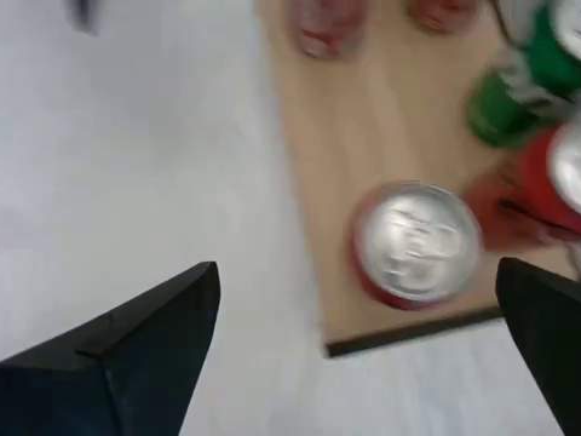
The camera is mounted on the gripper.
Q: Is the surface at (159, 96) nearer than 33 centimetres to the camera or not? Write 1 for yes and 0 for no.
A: 0
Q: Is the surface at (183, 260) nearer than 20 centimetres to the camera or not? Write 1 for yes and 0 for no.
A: 0
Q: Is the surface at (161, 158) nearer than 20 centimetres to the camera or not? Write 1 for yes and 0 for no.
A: 0
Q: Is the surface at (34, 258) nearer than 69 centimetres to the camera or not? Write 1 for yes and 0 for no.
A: 1
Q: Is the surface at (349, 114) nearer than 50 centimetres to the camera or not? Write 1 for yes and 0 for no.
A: 1
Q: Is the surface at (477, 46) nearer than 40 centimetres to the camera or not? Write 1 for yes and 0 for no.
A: 1
